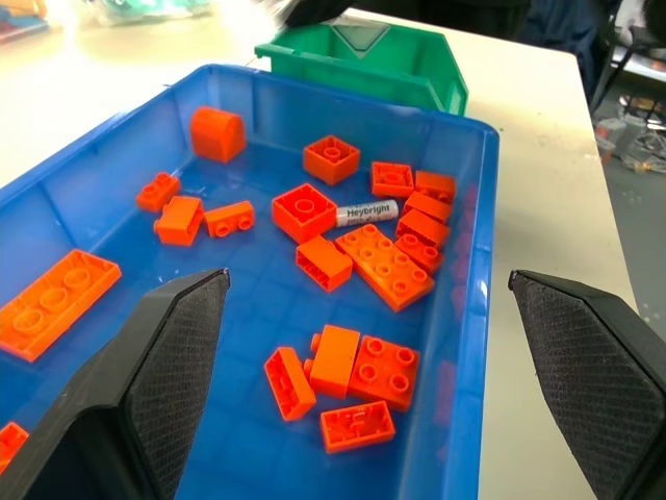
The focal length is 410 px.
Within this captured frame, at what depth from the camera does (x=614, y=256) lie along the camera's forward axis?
306mm

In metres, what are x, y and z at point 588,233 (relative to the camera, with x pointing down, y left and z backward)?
(-0.015, -0.200, -0.320)

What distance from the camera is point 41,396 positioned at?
0.602 ft

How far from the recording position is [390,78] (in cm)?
29.8

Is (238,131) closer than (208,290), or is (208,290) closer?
(208,290)

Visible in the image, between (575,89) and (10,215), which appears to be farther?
(575,89)

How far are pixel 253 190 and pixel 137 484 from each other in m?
0.257

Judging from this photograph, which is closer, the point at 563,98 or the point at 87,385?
the point at 87,385

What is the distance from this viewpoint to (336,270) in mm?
237

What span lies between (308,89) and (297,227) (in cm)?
12.2

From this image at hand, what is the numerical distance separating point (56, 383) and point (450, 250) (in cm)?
21.6

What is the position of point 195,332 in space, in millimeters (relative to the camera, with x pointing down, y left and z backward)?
(16, 27, -79)

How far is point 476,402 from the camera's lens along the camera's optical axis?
0.472ft

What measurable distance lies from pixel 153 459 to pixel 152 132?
0.261 m

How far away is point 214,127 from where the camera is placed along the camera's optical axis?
0.306 metres

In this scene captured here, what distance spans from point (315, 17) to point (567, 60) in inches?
18.31

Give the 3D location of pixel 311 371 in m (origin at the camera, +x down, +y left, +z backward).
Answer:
(0.055, 0.011, -0.190)

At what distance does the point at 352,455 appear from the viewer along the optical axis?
7.03 inches

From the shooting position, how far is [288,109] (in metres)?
0.324

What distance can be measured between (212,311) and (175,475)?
3.3 cm

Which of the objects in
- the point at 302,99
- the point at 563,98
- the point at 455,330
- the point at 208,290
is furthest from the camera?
the point at 563,98

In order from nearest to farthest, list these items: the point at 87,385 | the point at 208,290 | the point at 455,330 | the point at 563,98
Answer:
the point at 87,385, the point at 208,290, the point at 455,330, the point at 563,98

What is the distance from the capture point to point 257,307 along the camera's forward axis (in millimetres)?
229
